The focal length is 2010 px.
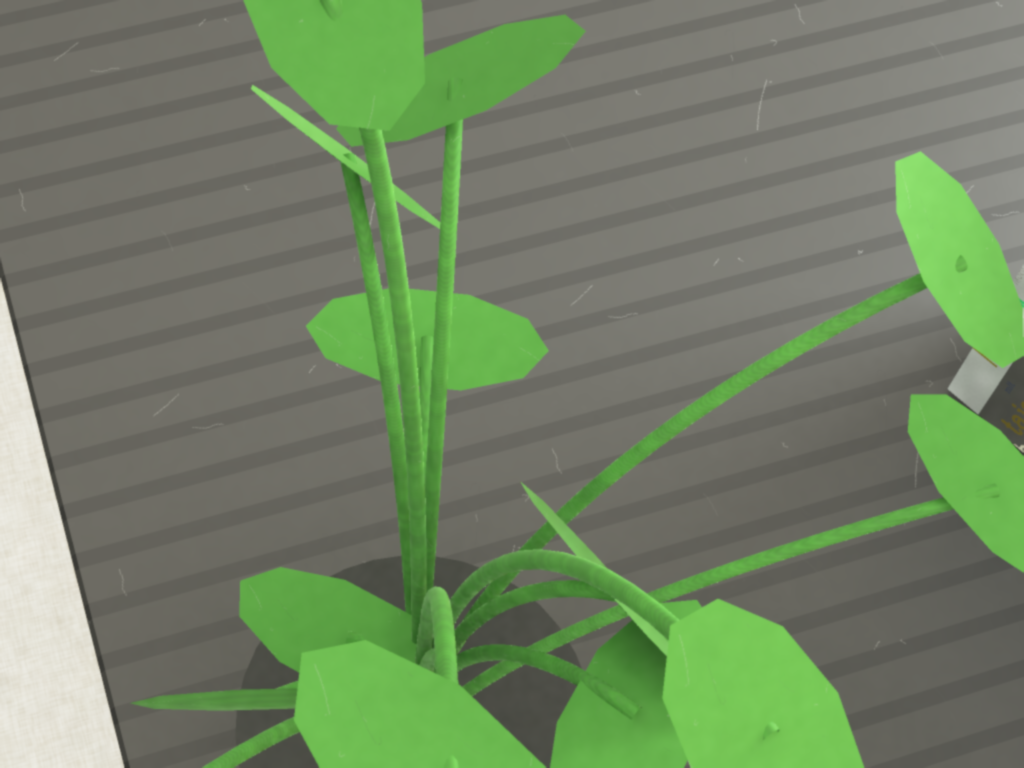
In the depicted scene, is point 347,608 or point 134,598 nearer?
point 347,608

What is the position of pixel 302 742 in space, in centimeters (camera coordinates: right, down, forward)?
(-6.2, 10.6, 59.4)

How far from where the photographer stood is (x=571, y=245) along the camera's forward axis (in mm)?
784

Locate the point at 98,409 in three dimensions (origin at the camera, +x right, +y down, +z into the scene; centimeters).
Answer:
(-15.3, 0.9, 74.1)

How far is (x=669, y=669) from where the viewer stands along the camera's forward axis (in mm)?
312

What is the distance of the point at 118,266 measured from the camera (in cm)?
76.7

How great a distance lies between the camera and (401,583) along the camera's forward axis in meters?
0.618

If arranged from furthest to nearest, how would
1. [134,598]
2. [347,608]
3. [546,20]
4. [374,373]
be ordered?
[134,598]
[374,373]
[347,608]
[546,20]

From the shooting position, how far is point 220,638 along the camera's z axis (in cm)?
70.6

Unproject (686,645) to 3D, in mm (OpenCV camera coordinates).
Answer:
(27, 41, 314)

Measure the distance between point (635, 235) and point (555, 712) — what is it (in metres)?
0.245

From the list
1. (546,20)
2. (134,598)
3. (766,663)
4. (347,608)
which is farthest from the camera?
(134,598)

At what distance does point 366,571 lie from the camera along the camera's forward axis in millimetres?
619

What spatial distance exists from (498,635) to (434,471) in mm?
137

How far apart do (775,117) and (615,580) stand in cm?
48.7

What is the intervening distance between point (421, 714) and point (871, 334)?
0.460m

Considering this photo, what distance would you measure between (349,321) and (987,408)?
0.937ft

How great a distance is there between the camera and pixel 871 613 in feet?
2.384

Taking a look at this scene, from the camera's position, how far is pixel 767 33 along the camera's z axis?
83.4 cm

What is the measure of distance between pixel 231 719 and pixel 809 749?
0.386 metres

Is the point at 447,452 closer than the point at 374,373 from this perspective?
No

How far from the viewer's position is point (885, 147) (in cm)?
81.4

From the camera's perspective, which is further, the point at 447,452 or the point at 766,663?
the point at 447,452
